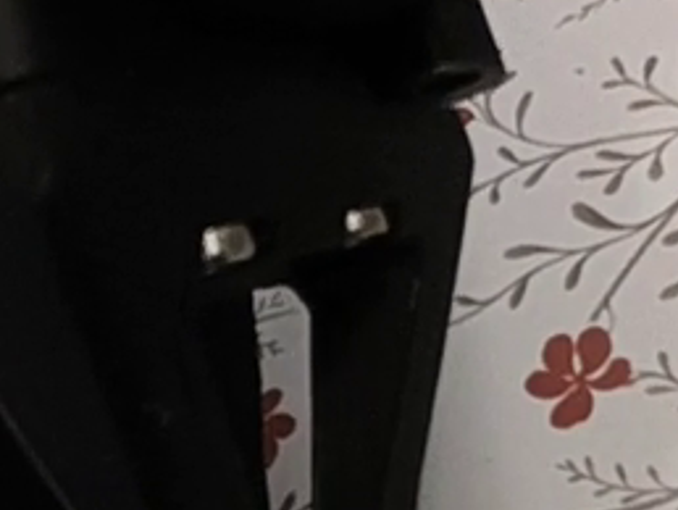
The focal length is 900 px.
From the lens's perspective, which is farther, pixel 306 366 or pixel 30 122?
pixel 306 366

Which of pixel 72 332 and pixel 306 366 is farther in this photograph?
pixel 306 366

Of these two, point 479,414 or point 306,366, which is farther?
point 306,366

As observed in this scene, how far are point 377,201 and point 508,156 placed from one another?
0.104 metres

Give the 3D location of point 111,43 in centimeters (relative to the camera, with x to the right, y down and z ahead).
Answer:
(-1.8, -1.7, 6.8)

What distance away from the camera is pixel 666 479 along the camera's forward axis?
0.423ft

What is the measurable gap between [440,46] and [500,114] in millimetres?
111

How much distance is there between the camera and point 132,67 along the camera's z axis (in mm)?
70

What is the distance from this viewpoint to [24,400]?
0.071m

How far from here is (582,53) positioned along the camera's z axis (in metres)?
0.204

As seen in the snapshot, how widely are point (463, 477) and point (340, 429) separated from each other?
49mm

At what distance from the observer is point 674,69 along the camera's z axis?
0.612 feet

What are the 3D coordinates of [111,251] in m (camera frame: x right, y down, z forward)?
(-0.017, 0.000, 0.065)

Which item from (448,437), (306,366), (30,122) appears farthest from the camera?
(306,366)

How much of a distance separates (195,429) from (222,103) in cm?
2.8

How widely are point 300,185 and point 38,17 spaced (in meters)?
0.031

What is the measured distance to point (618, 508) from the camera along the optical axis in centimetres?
13.0

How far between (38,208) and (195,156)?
0.052 feet

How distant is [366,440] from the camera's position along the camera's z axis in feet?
0.333

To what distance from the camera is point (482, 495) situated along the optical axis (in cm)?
14.1

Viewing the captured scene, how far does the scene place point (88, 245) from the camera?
64 millimetres

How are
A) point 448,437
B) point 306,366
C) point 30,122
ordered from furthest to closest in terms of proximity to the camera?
point 306,366
point 448,437
point 30,122

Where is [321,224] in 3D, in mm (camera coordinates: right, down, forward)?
(-2, -3, 87)
